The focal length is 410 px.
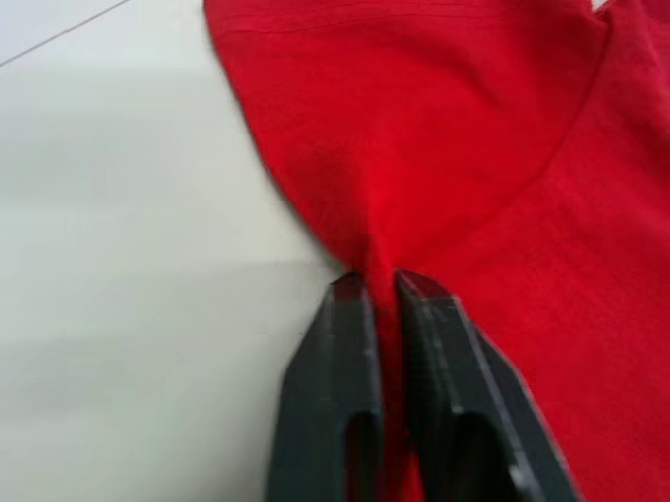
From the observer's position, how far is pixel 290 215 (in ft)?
0.342

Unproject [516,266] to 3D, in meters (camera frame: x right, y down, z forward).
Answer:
(0.047, 0.005, 0.107)

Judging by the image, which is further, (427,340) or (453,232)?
(453,232)

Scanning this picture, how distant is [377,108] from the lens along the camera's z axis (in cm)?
11.8

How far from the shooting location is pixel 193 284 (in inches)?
3.75

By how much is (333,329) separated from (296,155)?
53 mm

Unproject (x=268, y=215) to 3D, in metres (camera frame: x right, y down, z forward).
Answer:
(-0.017, -0.008, 0.106)

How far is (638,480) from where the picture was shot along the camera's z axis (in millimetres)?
89

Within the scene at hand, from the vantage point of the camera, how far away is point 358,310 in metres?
0.071

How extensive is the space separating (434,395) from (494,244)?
0.192 ft

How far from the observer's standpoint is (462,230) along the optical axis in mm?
108

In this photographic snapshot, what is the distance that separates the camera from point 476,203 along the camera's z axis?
113 mm

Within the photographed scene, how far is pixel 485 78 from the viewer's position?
0.133 m

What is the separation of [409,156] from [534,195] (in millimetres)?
38

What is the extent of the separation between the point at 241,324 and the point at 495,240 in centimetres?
6.8

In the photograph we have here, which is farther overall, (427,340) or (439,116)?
(439,116)

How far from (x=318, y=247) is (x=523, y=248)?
5.5 centimetres

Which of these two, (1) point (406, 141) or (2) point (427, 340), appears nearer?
(2) point (427, 340)

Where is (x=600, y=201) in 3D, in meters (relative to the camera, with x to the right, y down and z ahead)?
(0.078, -0.014, 0.120)

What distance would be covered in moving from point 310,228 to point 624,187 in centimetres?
9.8

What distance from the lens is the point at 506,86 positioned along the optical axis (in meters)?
0.135
